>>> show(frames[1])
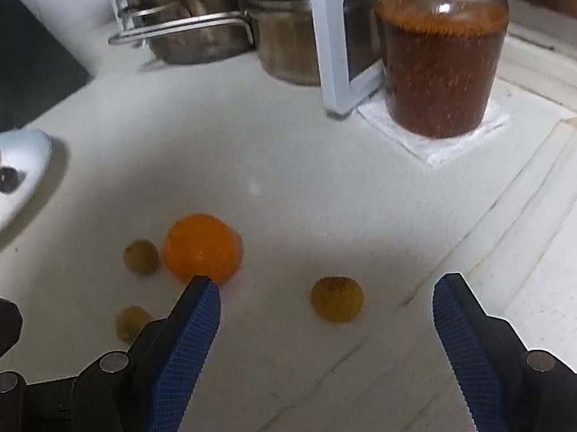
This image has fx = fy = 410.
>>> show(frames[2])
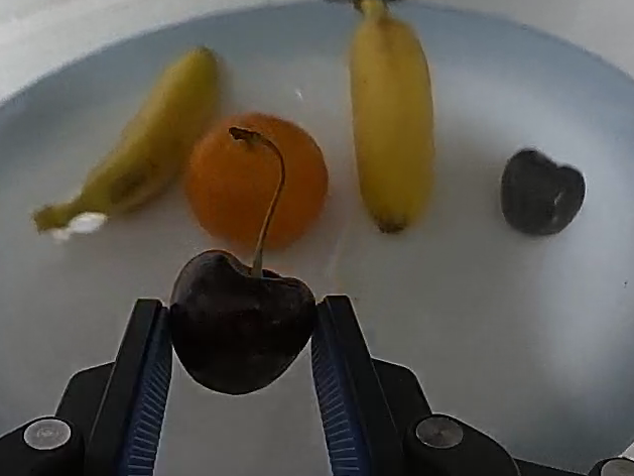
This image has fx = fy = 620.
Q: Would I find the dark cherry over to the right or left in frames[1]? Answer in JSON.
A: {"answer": "left"}
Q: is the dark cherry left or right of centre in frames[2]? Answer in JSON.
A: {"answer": "right"}
